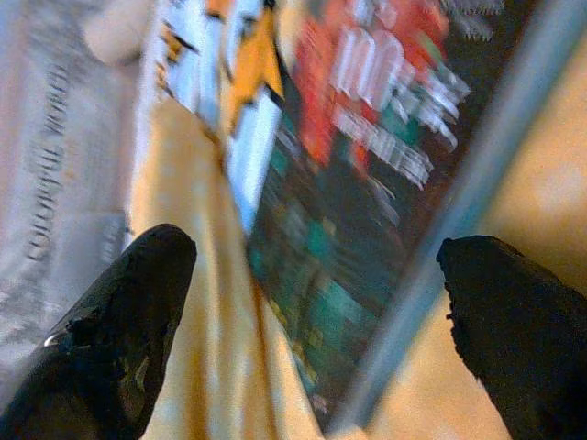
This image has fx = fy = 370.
<question>The surface at (279, 168) closer than 0.08 m to the lens?</question>
<answer>No</answer>
<question>What's the camera depth reading for the surface at (357, 18) in meters?</question>
<answer>0.128</answer>
<question>I'd like the distance from the camera to the surface at (371, 345). (in meters)</question>
<answer>0.119</answer>
<question>How far away does the surface at (342, 407) sit from the point where this was shot in meters?</question>
<answer>0.131</answer>
<question>Please determine how far apart the surface at (371, 345) and the surface at (357, 18) are. (in meters)</question>
<answer>0.111</answer>
